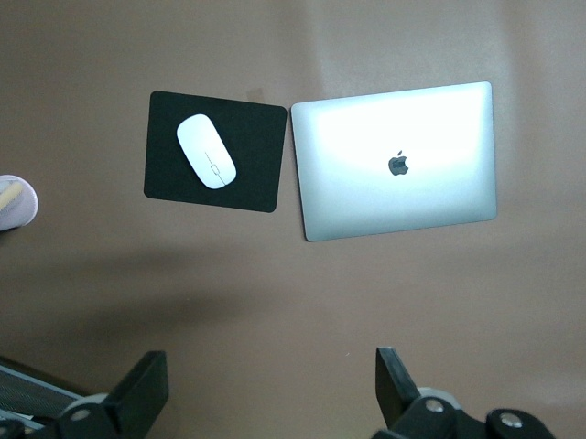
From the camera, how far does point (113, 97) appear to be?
52.7 cm

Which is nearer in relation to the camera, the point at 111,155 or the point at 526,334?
the point at 111,155

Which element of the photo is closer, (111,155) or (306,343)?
(111,155)

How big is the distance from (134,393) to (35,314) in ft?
1.95

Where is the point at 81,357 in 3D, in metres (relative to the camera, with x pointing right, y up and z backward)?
(-0.357, -0.223, -0.585)

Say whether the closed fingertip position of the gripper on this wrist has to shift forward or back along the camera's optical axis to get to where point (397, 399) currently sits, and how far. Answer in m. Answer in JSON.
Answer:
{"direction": "back", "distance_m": 0.048}

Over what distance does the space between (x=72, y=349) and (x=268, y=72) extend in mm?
548

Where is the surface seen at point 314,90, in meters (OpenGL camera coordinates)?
(0.028, 0.200, -0.530)

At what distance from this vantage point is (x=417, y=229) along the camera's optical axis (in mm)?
561

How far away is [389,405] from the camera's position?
12.7 centimetres

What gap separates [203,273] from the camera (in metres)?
0.57

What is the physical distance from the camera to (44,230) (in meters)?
0.55

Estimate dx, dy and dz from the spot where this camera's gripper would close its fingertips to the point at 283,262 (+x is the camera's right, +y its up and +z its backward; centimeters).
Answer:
(-1.0, -0.1, -40.3)

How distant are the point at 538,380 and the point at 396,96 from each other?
1.759ft

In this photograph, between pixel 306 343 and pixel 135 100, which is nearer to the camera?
pixel 135 100

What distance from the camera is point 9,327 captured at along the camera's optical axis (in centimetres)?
57.6

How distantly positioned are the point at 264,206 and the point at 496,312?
1.384ft

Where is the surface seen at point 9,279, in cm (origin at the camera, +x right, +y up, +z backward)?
(-45.9, -9.0, -56.4)

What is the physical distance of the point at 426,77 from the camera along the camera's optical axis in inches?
20.86

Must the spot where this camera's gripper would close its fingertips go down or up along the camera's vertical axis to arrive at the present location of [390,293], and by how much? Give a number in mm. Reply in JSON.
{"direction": "down", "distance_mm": 51}

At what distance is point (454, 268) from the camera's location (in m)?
0.57

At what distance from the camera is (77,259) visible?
0.56 m

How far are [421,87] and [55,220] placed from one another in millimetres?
602

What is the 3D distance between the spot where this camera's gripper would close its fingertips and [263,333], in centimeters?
43.8

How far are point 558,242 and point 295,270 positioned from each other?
427mm
